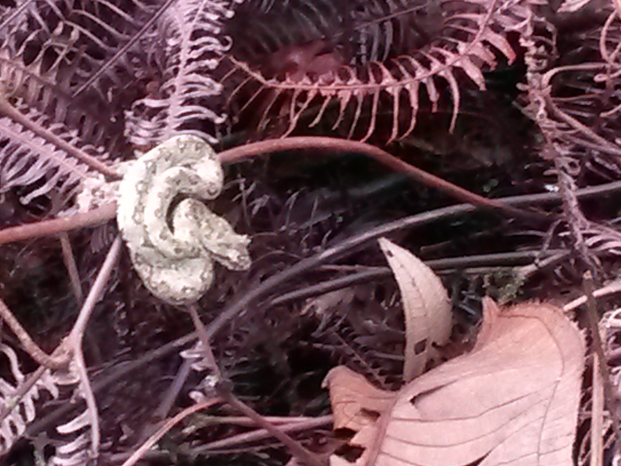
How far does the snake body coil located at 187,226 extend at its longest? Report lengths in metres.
I'd say 0.071 metres.
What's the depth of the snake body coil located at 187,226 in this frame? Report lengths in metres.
About 0.457 metres from the camera.
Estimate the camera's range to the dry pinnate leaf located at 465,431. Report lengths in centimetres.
44.3 centimetres or so.
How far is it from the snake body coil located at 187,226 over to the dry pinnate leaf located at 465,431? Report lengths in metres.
Looks like 0.146 metres.
